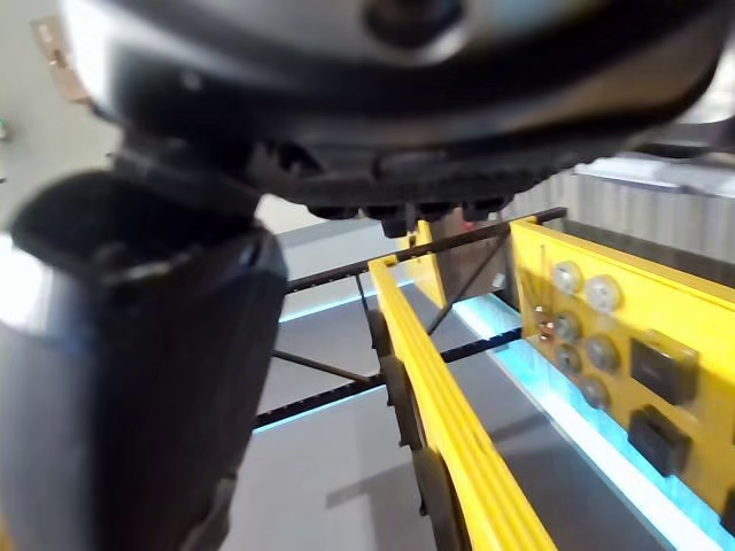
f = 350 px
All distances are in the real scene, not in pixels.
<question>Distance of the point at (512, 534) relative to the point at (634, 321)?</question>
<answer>68.4 centimetres.</answer>
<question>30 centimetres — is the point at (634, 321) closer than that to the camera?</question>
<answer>No.</answer>
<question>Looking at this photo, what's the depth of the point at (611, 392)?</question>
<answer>89.7 centimetres.</answer>
